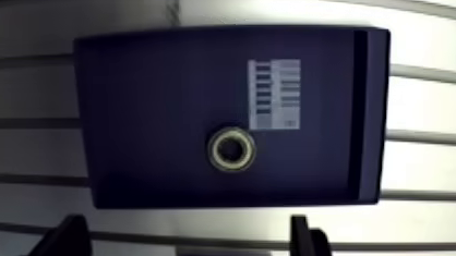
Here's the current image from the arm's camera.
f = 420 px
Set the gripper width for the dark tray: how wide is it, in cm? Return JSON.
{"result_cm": 12.7}

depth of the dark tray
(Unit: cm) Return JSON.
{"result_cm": 28.6}

